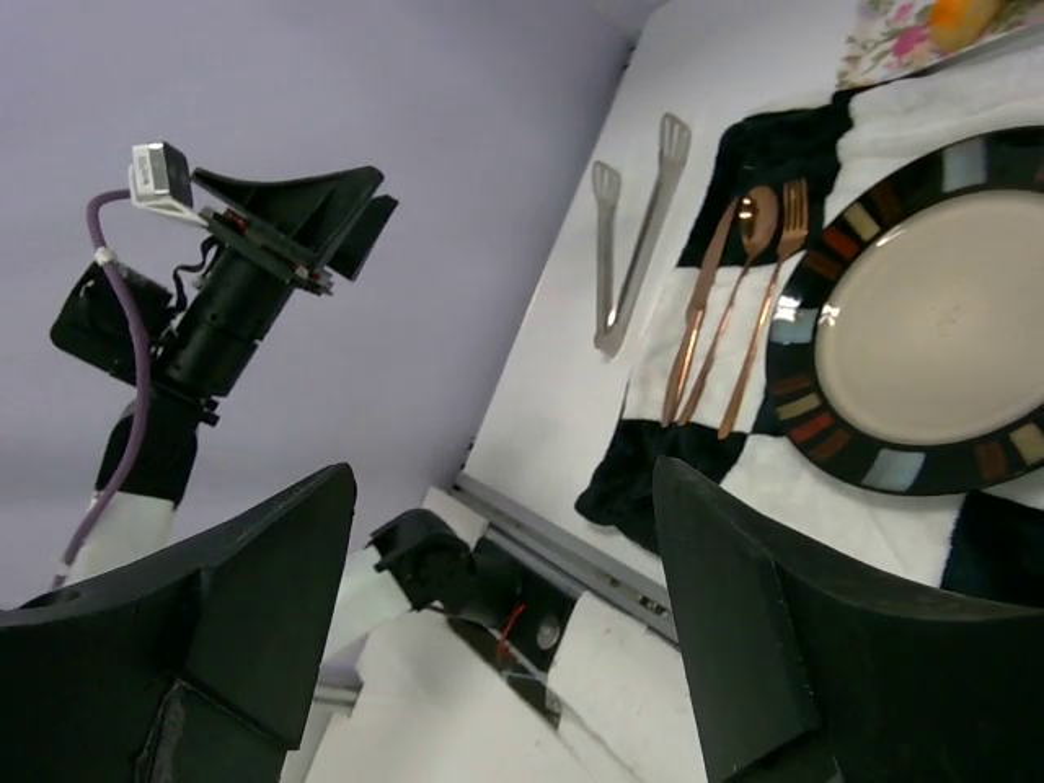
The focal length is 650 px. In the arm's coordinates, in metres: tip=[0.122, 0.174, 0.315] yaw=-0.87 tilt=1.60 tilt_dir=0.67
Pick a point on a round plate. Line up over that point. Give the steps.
Round plate: at (904, 362)
Spot straight below the gripper: right of the picture
Gap right in the picture ≈ 0.018 m, ignoring height (the point only appears left of the landing spot because of the viewpoint)
Gap up in the picture ≈ 0.186 m
Picture right, in the arm's axes = (cos(yaw), sin(yaw)) = (cos(-0.87), sin(-0.87)) = (0.645, -0.764)
Picture up, in the arm's axes = (-sin(yaw), cos(yaw)) = (0.764, 0.645)
Move = gap right · picture right + gap up · picture up = 0.018 · (0.645, -0.764) + 0.186 · (0.764, 0.645) = (0.154, 0.106) m
Goal = tip + move = (0.122, 0.174) + (0.154, 0.106) = (0.276, 0.280) m
Length of the move = √(0.154² + 0.106²) = 0.187 m
Lined up before the move (within 0.02 m)? 0.187 ≥ 0.02, so no
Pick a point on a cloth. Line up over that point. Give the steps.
Cloth: at (976, 545)
Spot straight below the gripper: right of the picture
Gap right in the picture ≈ 0.004 m
Gap up in the picture ≈ 0.073 m
Picture right, in the arm's axes = (cos(yaw), sin(yaw)) = (cos(-0.87), sin(-0.87)) = (0.645, -0.764)
Picture up, in the arm's axes = (-sin(yaw), cos(yaw)) = (0.764, 0.645)
Move = gap right · picture right + gap up · picture up = 0.004 · (0.645, -0.764) + 0.073 · (0.764, 0.645) = (0.058, 0.044) m
Goal = tip + move = (0.122, 0.174) + (0.058, 0.044) = (0.180, 0.218) m
Length of the move = √(0.058² + 0.044²) = 0.073 m
Lined up before the move (within 0.02 m)? 0.073 ≥ 0.02, so no
